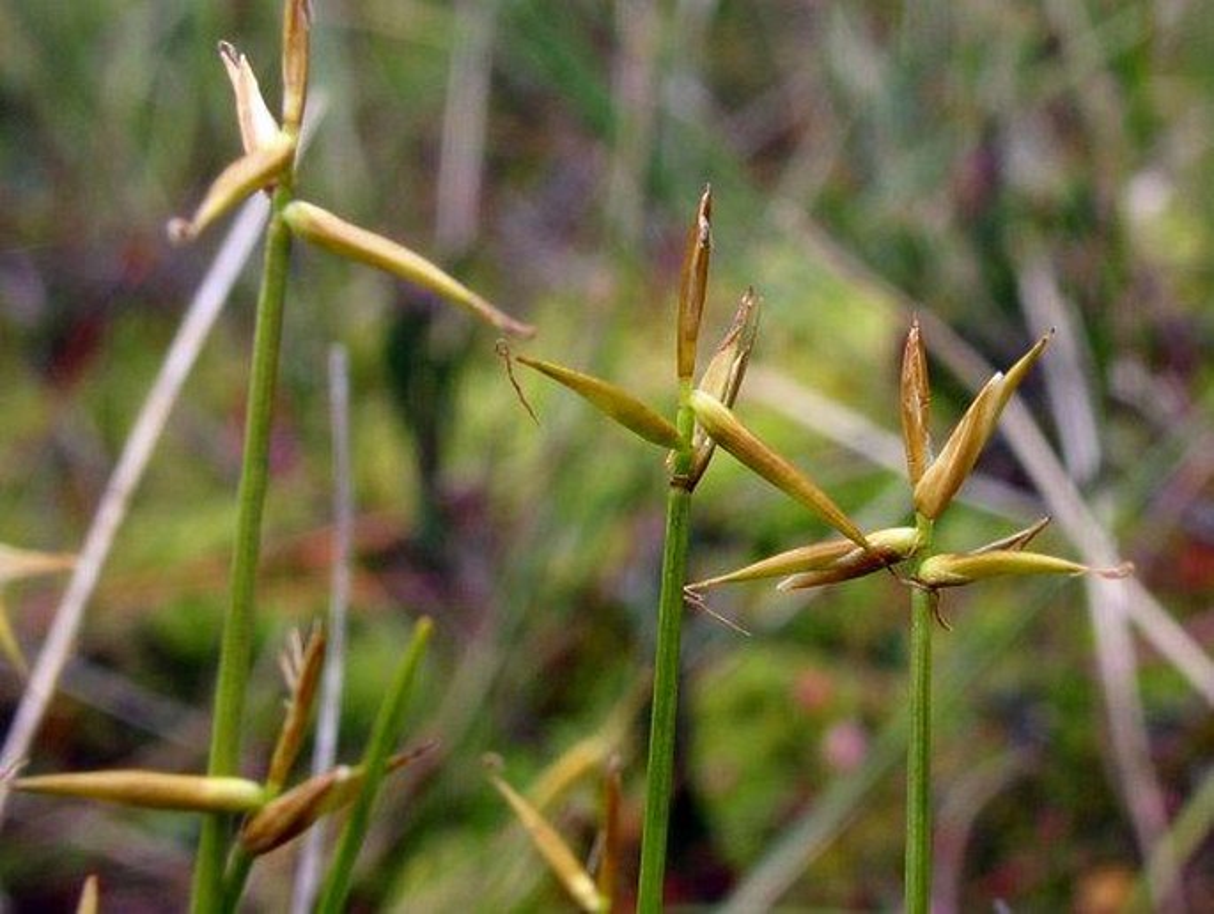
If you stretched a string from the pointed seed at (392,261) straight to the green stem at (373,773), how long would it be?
0.015 metres
